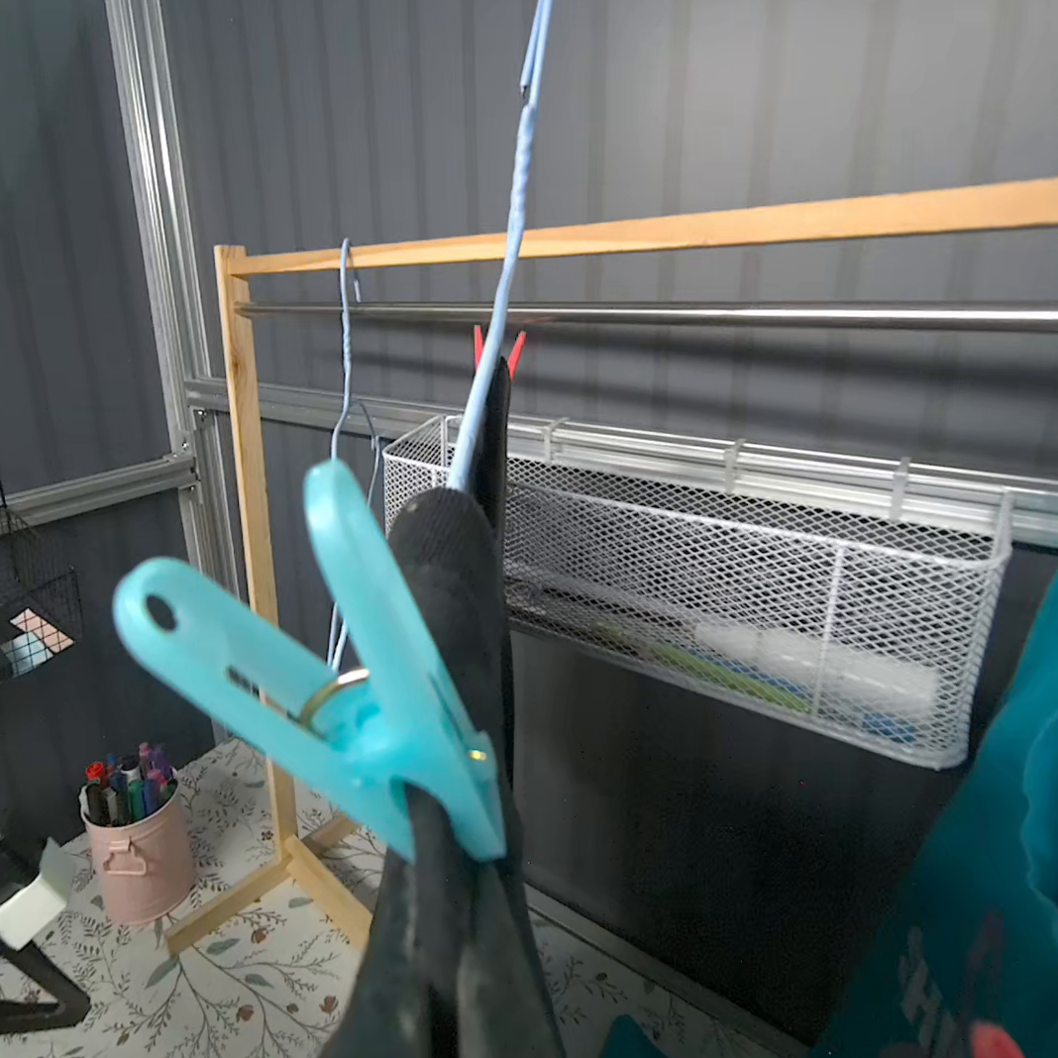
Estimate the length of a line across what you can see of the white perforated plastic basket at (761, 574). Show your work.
Real size ≈ 16.5 cm
Edge pixels: (716, 697), (769, 448)
Size in pixels = √((769 - 716)² + (697 - 448)²) = 255 px
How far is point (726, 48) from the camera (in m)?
0.425
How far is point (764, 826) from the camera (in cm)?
55.5
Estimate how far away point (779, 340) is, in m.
0.453
